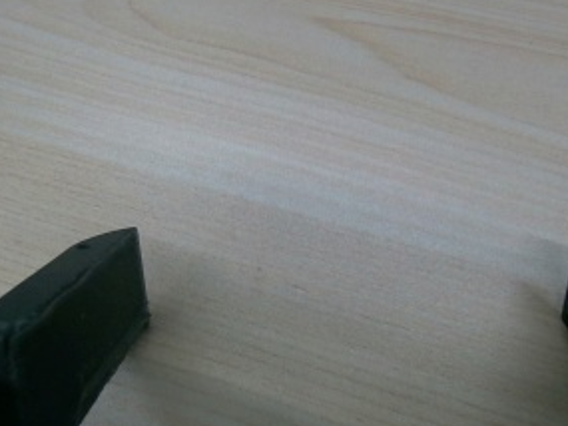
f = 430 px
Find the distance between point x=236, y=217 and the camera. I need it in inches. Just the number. 4.4
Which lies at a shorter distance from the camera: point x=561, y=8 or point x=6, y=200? point x=6, y=200
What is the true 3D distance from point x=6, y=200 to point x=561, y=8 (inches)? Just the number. 7.0
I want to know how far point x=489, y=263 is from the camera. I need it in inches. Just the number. 4.0
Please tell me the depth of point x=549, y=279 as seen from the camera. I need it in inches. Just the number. 3.8
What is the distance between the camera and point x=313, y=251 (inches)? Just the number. 4.1
